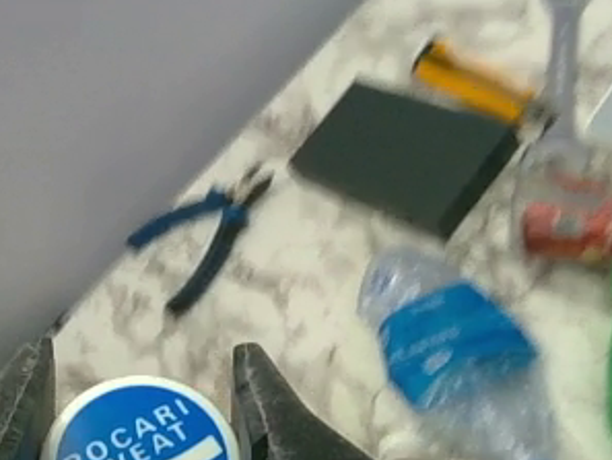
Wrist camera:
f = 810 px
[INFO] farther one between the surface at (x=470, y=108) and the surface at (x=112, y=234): the surface at (x=112, y=234)
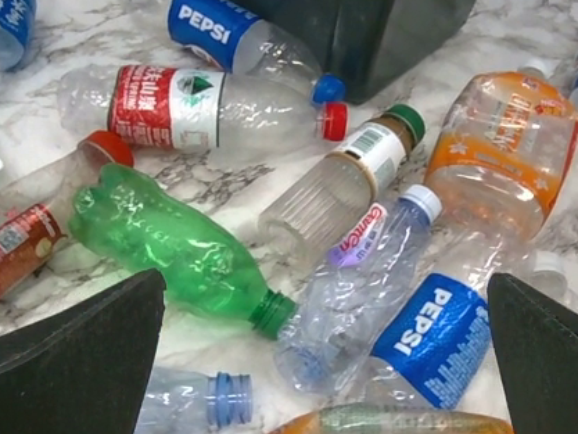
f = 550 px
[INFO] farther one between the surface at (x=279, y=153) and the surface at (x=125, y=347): the surface at (x=279, y=153)
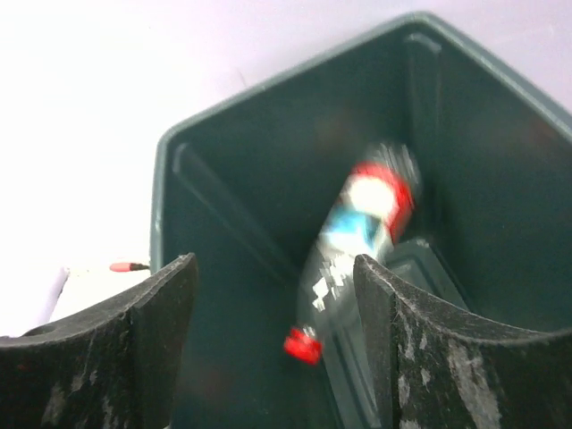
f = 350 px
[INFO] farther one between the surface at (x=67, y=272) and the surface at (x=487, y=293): the surface at (x=67, y=272)
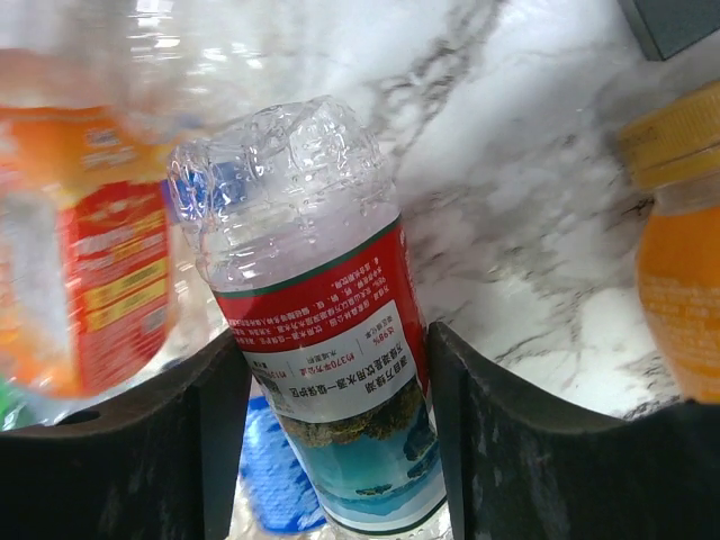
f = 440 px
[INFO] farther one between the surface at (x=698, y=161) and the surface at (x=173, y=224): the surface at (x=173, y=224)
